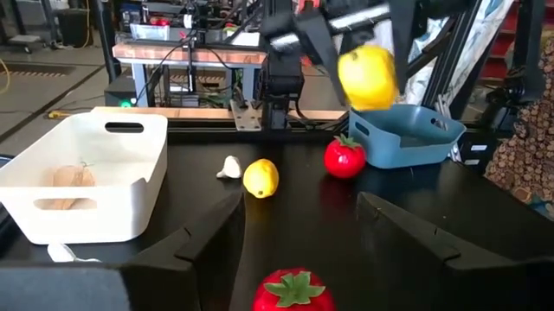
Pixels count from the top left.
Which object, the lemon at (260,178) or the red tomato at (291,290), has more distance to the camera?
The lemon
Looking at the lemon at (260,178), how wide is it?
Approximately 5.0 centimeters
